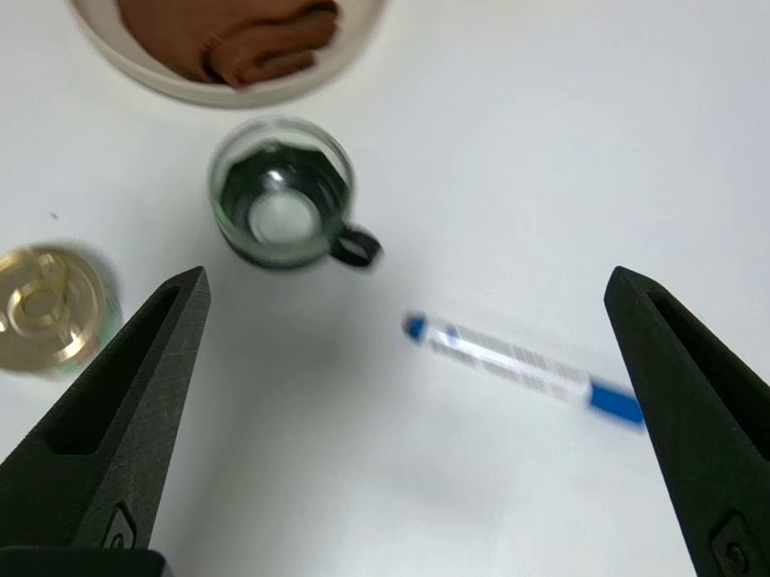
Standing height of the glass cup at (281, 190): 4.6 cm
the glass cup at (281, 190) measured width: 7.8 cm
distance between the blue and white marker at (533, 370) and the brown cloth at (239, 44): 27.0 cm
